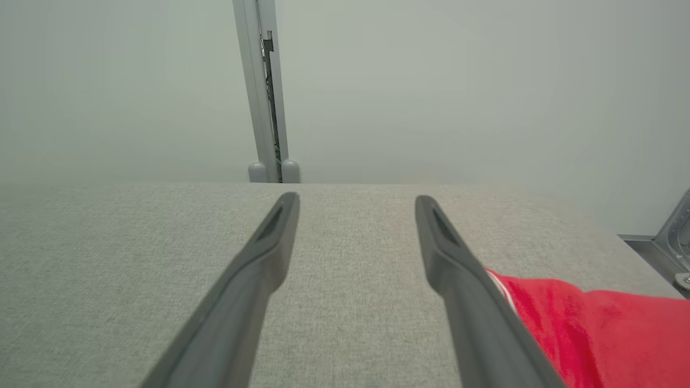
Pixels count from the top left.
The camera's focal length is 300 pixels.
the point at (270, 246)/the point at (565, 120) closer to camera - The point at (270, 246).
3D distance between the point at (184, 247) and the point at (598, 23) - 73.2 centimeters.
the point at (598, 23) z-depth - 48.8 centimeters.
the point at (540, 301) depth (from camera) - 19.1 centimeters.
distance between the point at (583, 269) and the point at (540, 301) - 9.3 centimeters.
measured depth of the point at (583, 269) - 24.5 centimeters.
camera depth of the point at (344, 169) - 66.6 centimeters.
